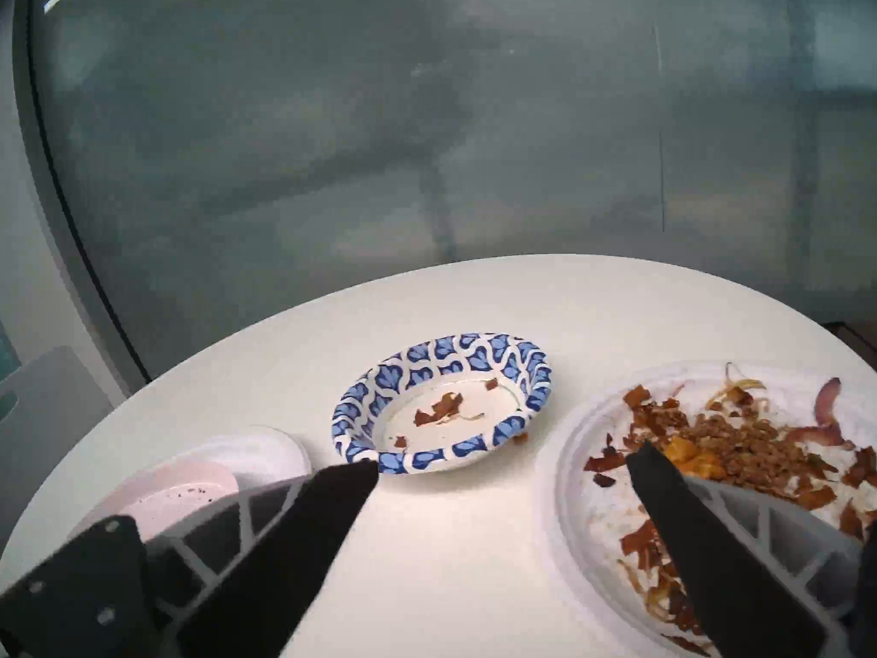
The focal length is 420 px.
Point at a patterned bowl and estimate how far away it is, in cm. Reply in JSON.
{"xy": [501, 373], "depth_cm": 39.1}
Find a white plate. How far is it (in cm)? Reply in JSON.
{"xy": [585, 518], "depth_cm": 25.1}
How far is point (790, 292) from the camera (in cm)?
86.0
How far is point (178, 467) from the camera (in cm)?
33.9
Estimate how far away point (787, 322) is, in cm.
40.1
